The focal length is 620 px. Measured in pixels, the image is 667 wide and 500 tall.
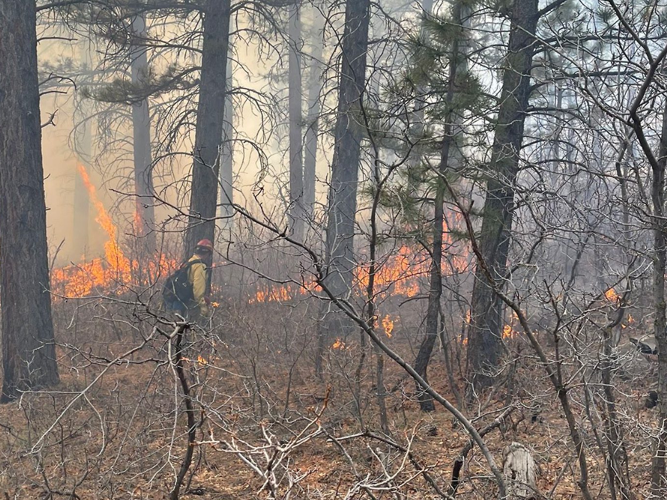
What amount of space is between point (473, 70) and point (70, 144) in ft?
56.8

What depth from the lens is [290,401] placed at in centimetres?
725

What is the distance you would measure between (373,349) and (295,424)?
1.11 m

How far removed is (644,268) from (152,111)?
21860mm

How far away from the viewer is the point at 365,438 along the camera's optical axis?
4279 millimetres

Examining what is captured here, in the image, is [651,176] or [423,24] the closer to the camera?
[651,176]

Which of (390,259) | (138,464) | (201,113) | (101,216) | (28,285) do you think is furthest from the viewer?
(101,216)

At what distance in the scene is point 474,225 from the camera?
8628 millimetres

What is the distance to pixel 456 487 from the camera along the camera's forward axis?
339cm

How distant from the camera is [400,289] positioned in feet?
44.5

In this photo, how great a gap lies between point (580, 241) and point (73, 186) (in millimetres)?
46145

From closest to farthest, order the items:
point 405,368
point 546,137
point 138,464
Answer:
point 405,368 < point 138,464 < point 546,137

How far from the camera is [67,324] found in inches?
363

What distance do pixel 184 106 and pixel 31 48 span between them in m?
4.60

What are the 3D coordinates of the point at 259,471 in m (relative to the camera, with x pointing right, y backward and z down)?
(-0.23, -1.93, 0.69)

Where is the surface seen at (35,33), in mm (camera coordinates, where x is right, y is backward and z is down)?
(-3809, -7784, -2770)

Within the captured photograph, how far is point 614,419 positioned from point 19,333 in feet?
22.3

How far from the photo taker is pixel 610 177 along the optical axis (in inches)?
147

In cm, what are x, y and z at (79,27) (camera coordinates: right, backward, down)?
(-1027, -2472, -900)

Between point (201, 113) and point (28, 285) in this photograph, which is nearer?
point (28, 285)

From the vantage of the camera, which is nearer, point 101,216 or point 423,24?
point 423,24

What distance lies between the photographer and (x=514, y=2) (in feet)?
24.0

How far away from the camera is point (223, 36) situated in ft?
33.2
